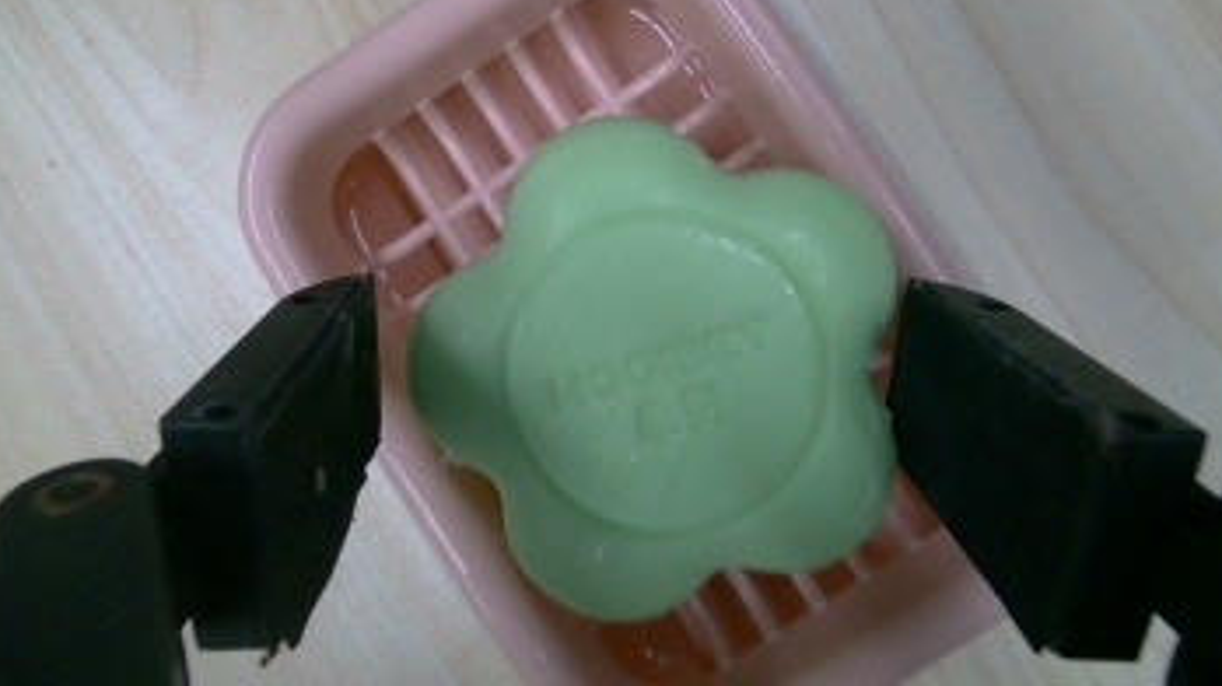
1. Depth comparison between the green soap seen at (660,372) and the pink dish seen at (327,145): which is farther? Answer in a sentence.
As for the green soap seen at (660,372) and the pink dish seen at (327,145), the farther away is the pink dish.
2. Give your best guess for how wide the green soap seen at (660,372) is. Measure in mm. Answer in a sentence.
The physical width of the green soap seen at (660,372) comes out to 56 millimeters.
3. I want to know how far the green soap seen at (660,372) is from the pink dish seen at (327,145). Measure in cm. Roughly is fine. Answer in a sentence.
The direct distance between the green soap seen at (660,372) and the pink dish seen at (327,145) works out to 6 centimeters.
